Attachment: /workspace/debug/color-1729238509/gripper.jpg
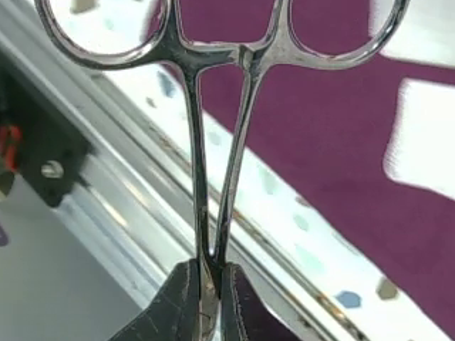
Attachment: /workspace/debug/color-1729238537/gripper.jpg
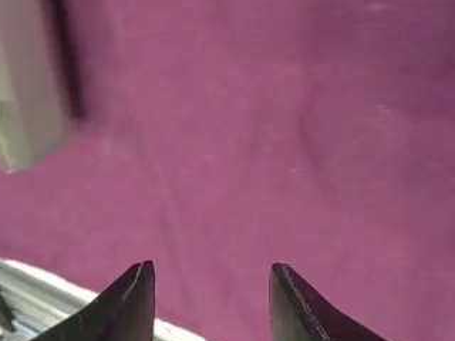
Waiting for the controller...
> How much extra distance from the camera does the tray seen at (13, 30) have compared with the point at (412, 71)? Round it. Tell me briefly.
Something like 6 centimeters.
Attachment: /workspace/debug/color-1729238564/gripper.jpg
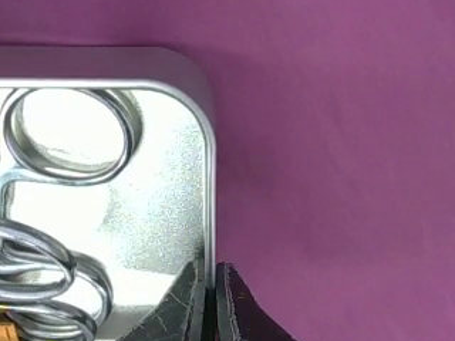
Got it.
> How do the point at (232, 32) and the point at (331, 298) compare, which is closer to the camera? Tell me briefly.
The point at (232, 32) is closer.
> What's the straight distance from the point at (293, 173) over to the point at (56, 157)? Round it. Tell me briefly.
~6 centimeters
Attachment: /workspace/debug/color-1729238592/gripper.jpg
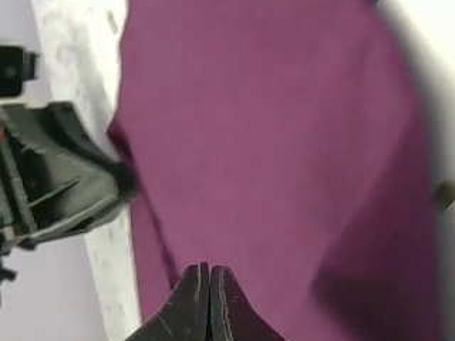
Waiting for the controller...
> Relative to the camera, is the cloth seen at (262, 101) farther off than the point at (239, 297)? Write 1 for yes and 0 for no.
1
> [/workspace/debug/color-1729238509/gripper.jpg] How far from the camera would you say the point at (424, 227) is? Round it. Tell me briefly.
27 centimeters, roughly.
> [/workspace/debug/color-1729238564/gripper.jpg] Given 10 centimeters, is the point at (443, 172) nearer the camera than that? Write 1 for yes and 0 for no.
0
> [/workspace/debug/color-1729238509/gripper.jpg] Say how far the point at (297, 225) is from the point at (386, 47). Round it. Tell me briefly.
Around 11 centimeters.
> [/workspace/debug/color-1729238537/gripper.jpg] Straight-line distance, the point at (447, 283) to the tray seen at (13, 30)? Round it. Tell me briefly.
It comes to 19 centimeters.
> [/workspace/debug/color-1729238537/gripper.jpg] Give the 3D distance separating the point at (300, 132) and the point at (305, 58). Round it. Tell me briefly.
Looks like 3 centimeters.
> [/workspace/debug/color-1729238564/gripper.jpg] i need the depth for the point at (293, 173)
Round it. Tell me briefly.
The depth is 15 centimeters.
